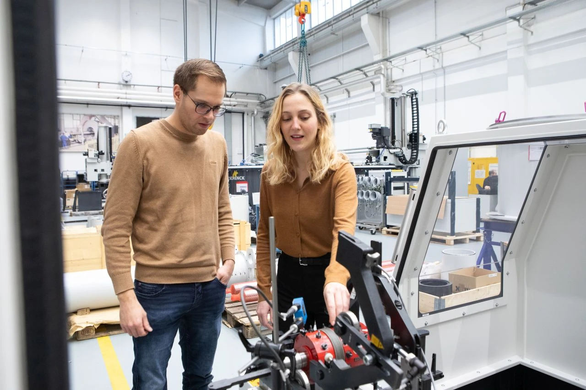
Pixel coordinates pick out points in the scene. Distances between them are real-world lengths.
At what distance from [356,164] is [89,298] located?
589cm

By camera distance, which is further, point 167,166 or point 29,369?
point 167,166

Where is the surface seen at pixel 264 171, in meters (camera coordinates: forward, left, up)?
(1.66, 0.12, 0.09)

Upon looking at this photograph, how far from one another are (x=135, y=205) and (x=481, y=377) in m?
1.88

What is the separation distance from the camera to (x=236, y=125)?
47.1ft

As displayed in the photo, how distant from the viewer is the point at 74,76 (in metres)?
11.6

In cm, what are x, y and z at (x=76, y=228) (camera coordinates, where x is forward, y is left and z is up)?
(461, 245, -38)

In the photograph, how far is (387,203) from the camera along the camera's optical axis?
7.33 metres

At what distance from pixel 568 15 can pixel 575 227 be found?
6.02 m

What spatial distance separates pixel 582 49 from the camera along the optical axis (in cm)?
622

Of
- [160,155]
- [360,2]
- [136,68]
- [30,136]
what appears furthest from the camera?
[136,68]

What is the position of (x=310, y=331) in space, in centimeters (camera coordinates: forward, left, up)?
(114, -5, -38)

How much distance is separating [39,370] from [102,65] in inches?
526

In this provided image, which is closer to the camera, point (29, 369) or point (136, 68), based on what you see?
point (29, 369)

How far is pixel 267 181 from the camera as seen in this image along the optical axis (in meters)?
1.64

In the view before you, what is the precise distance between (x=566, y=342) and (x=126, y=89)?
12761mm

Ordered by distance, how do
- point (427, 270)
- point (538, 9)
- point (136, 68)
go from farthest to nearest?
1. point (136, 68)
2. point (538, 9)
3. point (427, 270)

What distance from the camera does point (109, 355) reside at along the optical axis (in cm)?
316

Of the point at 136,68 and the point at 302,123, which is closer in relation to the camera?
the point at 302,123

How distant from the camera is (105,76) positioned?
1203cm

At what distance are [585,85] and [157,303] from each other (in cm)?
710

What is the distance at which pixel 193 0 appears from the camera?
12922mm

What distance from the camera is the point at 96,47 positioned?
38.7 ft
